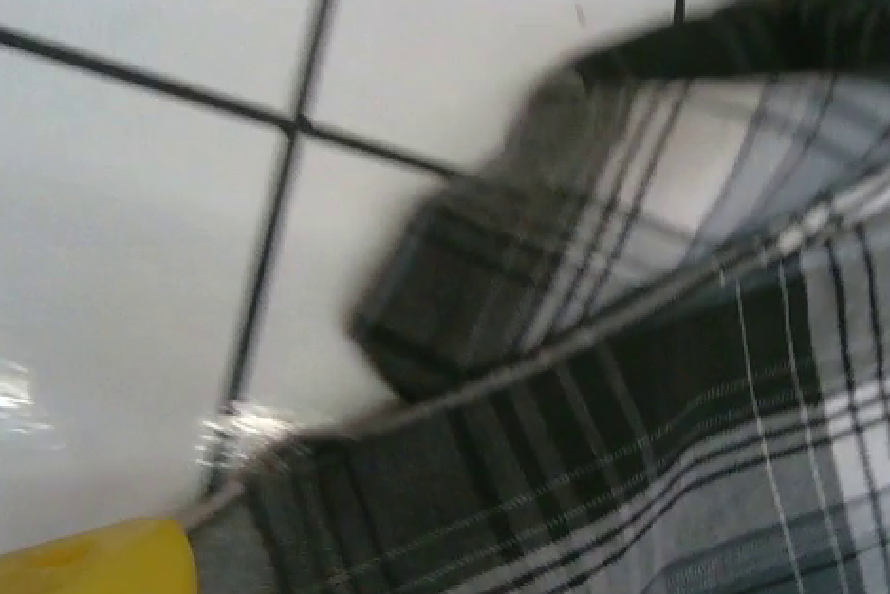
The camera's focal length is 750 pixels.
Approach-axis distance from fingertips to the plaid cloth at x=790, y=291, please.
3.5 inches

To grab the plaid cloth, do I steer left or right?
right

